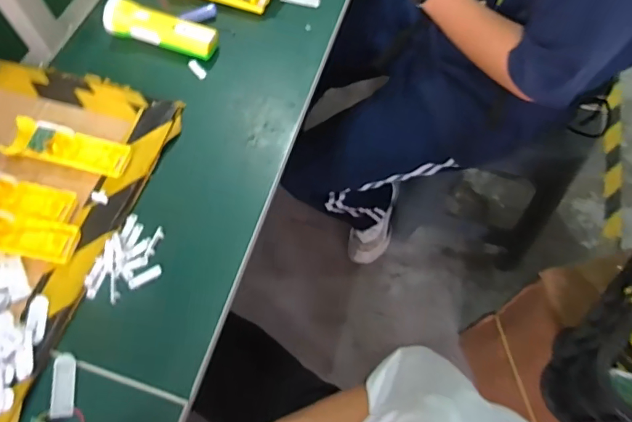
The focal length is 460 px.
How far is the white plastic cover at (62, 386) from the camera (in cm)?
47.2
